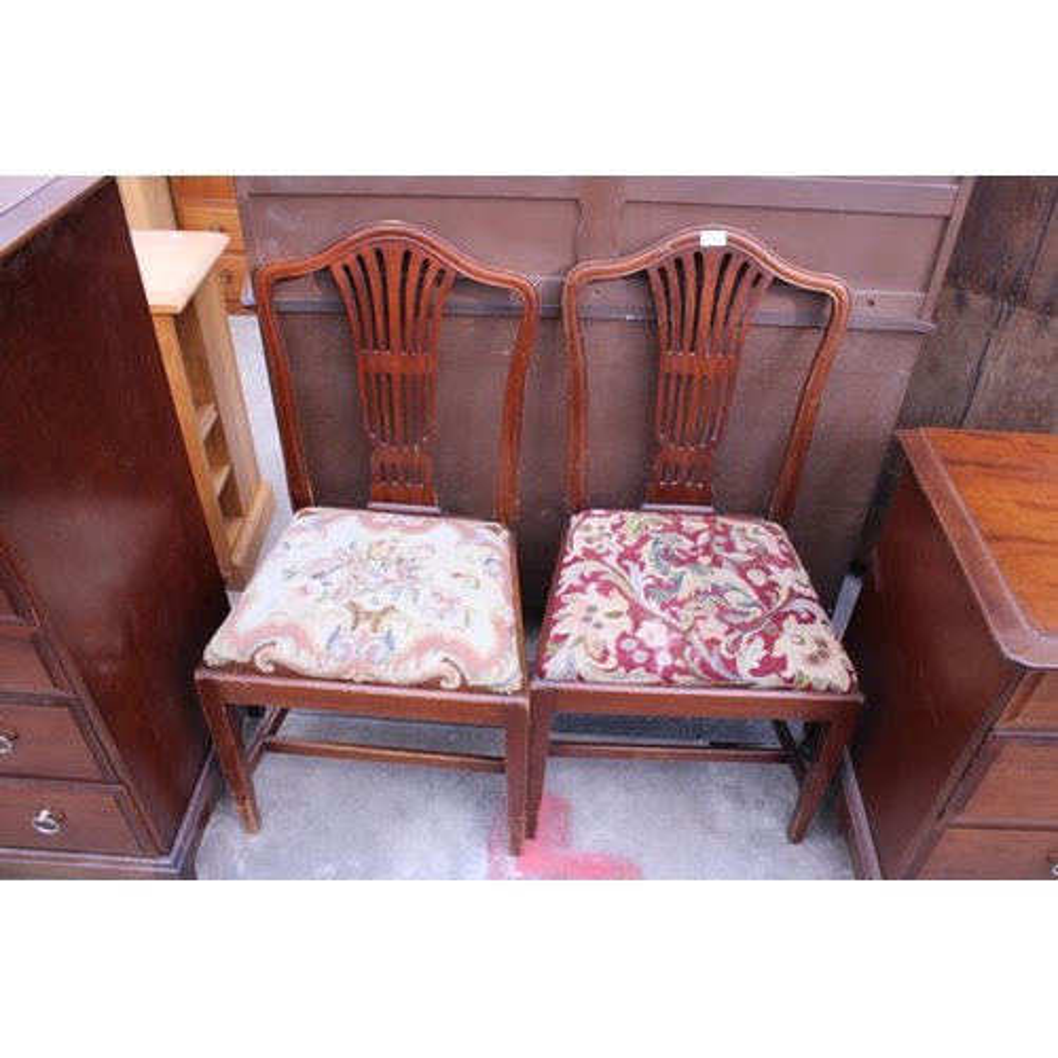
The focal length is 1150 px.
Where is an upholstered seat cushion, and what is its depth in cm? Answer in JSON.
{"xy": [686, 608], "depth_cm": 173.7}
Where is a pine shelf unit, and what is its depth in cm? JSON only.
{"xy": [208, 392], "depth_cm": 228.9}
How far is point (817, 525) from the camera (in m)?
2.147
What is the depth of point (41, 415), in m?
1.429
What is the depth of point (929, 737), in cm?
164.3
